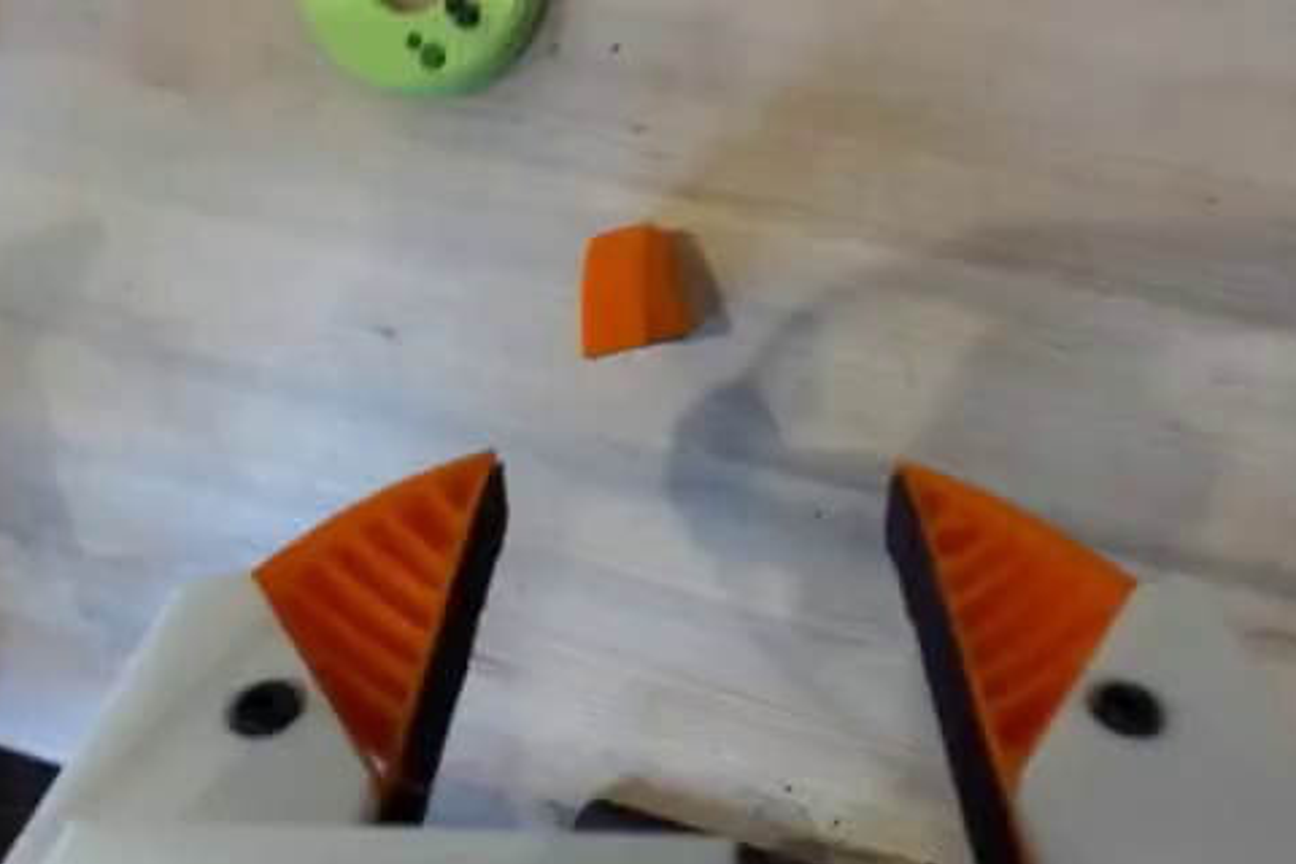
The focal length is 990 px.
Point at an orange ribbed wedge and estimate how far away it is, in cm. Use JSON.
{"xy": [633, 287], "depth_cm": 33.4}
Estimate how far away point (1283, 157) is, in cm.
33.0
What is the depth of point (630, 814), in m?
0.408
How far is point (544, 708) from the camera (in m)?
0.411
